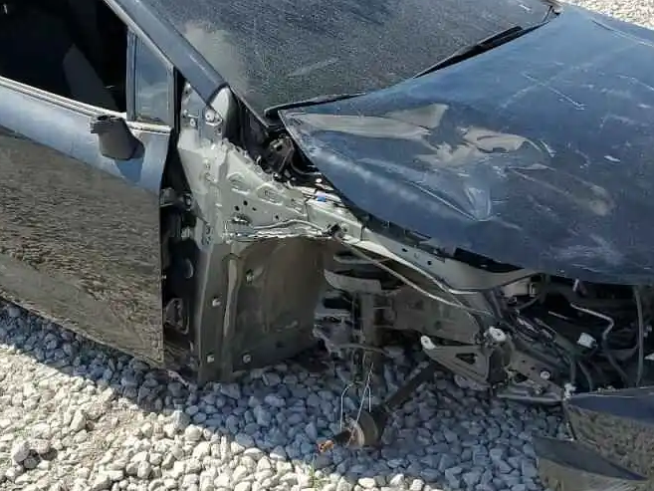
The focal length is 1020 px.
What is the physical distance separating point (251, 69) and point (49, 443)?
54.6 inches

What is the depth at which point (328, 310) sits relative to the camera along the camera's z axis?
3.08m

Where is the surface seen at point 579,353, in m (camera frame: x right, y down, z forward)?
(0.63, 0.26, 2.61)

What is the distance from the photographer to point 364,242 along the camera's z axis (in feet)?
8.40

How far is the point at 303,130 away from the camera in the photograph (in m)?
2.73

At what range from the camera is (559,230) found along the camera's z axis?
8.05 feet

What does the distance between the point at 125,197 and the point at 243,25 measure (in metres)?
0.63

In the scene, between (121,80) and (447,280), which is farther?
(121,80)

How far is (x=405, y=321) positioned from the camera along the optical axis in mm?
2907

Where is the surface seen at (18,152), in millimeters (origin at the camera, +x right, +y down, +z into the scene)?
(-1000, -299, 3221)

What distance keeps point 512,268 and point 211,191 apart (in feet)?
2.81

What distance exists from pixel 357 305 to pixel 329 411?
469mm

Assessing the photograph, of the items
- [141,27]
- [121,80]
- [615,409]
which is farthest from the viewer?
[121,80]

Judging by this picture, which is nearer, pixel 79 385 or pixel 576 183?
pixel 576 183

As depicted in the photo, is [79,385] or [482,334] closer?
[482,334]

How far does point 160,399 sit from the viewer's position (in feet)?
11.3

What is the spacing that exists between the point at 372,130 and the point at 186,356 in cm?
94

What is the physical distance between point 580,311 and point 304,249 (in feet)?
2.55

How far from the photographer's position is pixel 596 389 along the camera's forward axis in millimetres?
2570

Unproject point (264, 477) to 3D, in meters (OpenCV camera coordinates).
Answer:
(-0.19, 0.69, 3.07)

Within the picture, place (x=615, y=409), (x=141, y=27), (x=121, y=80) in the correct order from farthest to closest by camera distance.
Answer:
(x=121, y=80) > (x=141, y=27) > (x=615, y=409)

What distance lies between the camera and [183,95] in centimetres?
287

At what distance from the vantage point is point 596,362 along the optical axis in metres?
2.63
